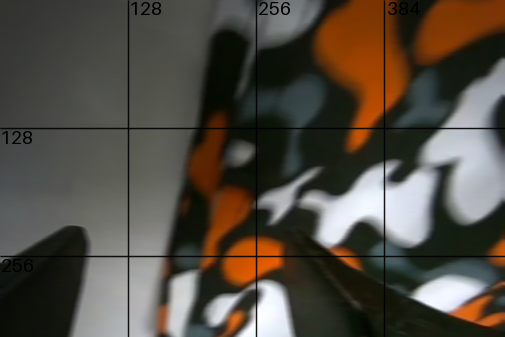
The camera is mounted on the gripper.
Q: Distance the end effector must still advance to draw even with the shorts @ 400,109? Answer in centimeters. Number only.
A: 3
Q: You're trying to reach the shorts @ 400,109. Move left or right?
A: right
